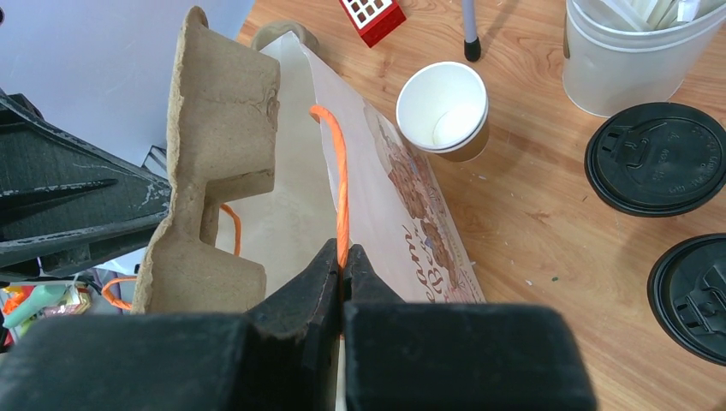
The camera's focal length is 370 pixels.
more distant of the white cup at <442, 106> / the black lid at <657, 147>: the white cup
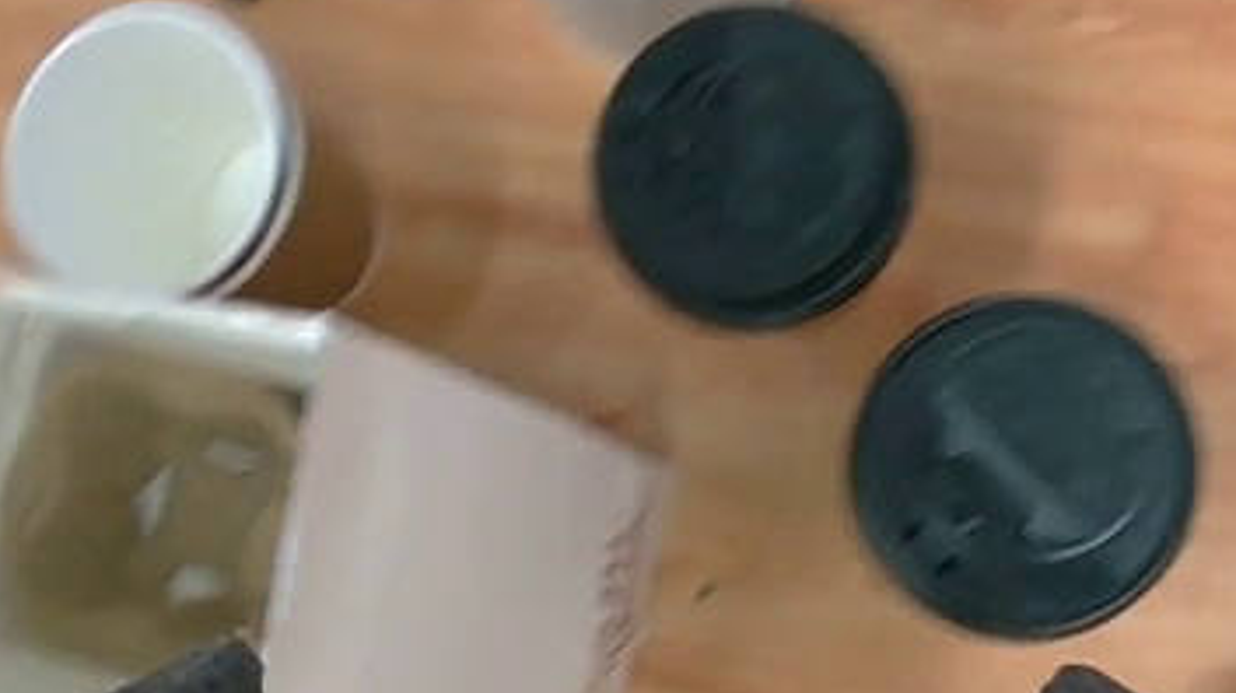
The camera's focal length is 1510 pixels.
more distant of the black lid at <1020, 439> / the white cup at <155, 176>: the white cup
